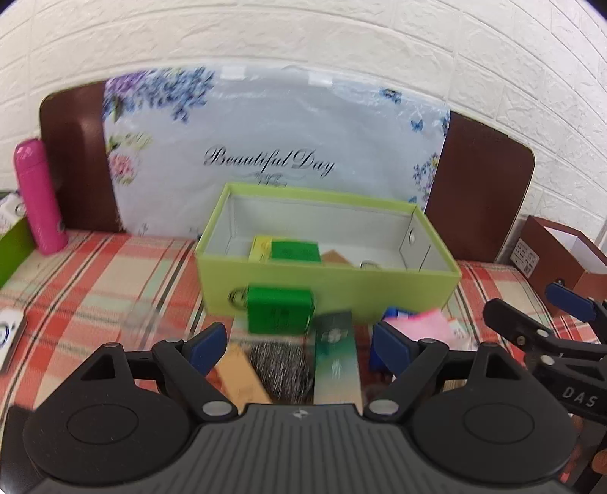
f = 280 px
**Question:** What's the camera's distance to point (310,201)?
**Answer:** about 38.6 cm

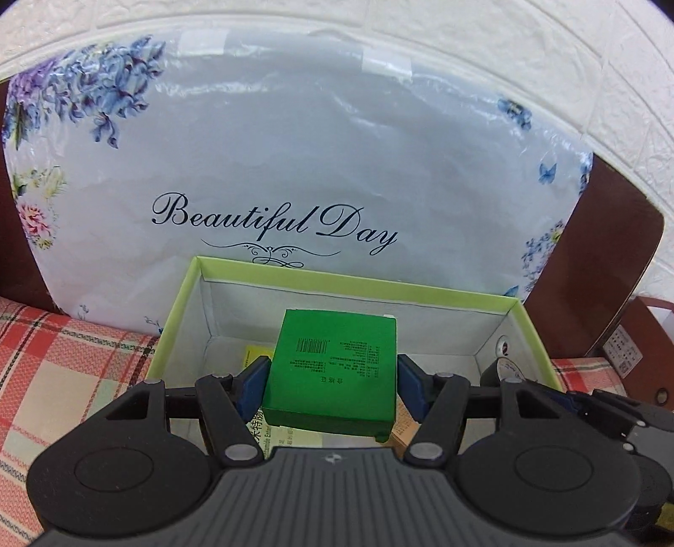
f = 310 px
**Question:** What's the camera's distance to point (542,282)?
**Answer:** about 25.3 cm

